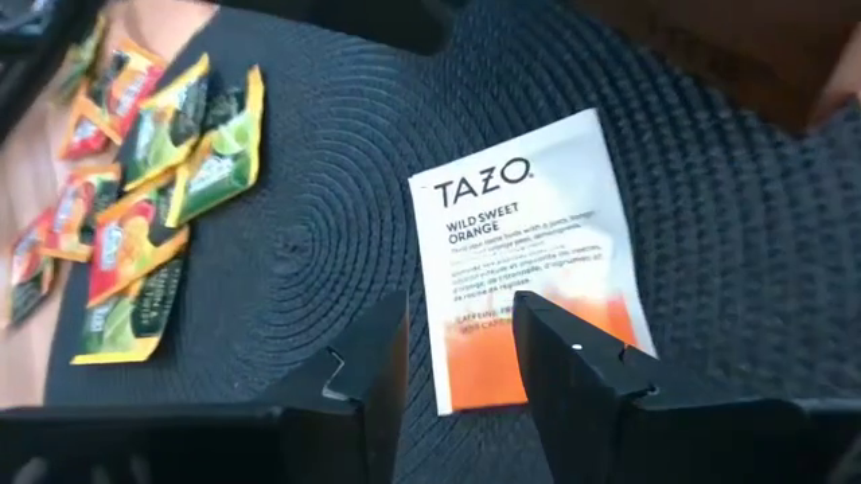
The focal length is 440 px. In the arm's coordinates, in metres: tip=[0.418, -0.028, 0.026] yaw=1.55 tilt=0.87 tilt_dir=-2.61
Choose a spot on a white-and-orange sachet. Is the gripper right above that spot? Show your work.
White-and-orange sachet: at (529, 274)
Where the gripper would land: (510, 330)
Offset right in the image ≈ 0.007 m
Offset up in the image ≈ 0.016 m
Image right, in the arm's axes = (cos(yaw), sin(yaw)) = (cos(1.55), sin(1.55)) = (0.021, 1.000)
Image up, in the arm's axes = (-sin(yaw), cos(yaw)) = (-1.000, 0.021)
Move = offset right × image right + offset up × image up = 0.007 × (0.021, 1.000) + 0.016 × (-1.000, 0.021) = (-0.016, 0.007) m
Goal = tip + move = (0.418, -0.028) + (-0.016, 0.007) = (0.402, -0.021) m
Length of the move = √((-0.016)² + 0.007²) = 0.017 m
Lined up (within 0.02 m)? 0.017 < 0.02, so yes
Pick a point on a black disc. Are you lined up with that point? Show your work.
Black disc: at (310, 269)
Where the gripper would land: (510, 330)
Offset right in the image ≈ -0.083 m
Offset up in the image ≈ 0.030 m
Image right, in the arm's axes = (cos(yaw), sin(yaw)) = (cos(1.55), sin(1.55)) = (0.021, 1.000)
Image up, in the arm's axes = (-sin(yaw), cos(yaw)) = (-1.000, 0.021)
Move = offset right × image right + offset up × image up = -0.083 × (0.021, 1.000) + 0.030 × (-1.000, 0.021) = (-0.032, -0.082) m
Goal = tip + move = (0.418, -0.028) + (-0.032, -0.082) = (0.386, -0.110) m
Length of the move = √((-0.032)² + (-0.082)²) = 0.088 m
Lined up (within 0.02 m)? 0.088 ≥ 0.02, so no
